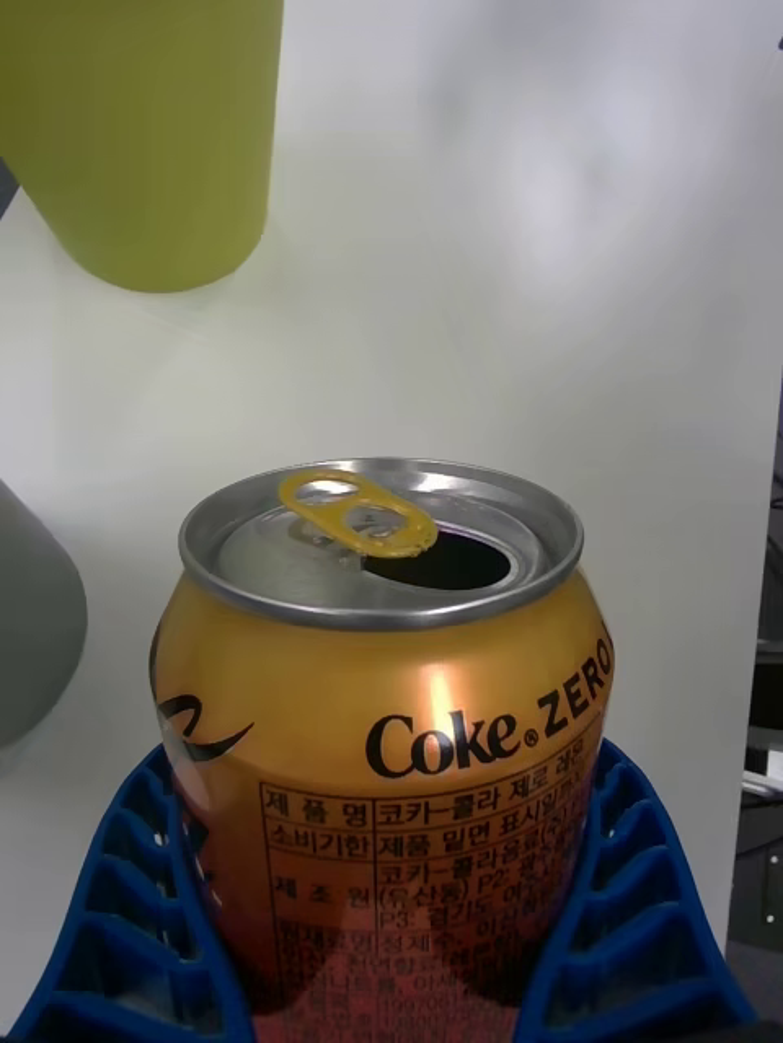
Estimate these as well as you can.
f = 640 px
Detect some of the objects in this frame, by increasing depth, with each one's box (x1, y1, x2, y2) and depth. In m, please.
gray cup: [0, 481, 86, 750]; 0.304 m
yellow-green cup: [0, 0, 282, 292]; 0.310 m

